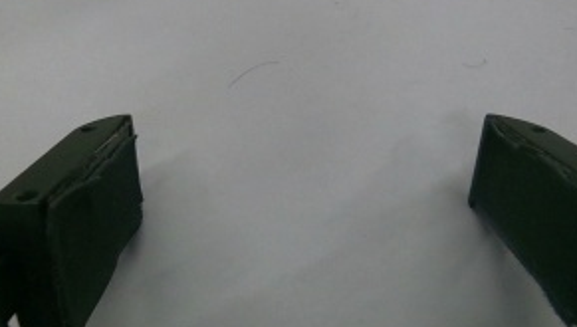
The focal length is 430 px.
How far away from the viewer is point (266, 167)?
10.8cm

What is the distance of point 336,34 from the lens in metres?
0.12

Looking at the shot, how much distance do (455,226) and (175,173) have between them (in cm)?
6.9

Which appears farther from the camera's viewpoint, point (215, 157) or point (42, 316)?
point (215, 157)

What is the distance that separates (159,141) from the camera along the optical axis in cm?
11.1

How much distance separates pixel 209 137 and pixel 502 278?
77 mm

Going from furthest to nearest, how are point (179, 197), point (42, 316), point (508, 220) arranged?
1. point (179, 197)
2. point (508, 220)
3. point (42, 316)

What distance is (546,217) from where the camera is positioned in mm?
73

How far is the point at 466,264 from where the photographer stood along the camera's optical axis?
9.9 cm

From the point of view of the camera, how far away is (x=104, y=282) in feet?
0.25

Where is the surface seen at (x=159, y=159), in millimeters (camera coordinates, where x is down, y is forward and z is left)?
(-1, 109, 33)

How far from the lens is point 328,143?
111 mm

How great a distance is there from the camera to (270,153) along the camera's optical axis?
0.11 m

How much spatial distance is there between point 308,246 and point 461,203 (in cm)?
3.9

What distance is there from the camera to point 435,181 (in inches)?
4.21

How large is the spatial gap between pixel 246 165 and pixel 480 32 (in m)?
0.08

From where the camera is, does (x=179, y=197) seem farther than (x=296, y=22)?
No

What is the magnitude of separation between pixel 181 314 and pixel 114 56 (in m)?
0.07

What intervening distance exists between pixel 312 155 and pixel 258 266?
31 millimetres

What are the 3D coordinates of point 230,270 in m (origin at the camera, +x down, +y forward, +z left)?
(0.024, 0.098, 0.013)

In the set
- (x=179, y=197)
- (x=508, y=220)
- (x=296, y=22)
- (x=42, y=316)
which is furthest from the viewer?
(x=296, y=22)

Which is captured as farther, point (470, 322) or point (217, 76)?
point (217, 76)

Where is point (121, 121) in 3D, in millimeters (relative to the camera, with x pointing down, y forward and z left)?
(-8, 85, 33)
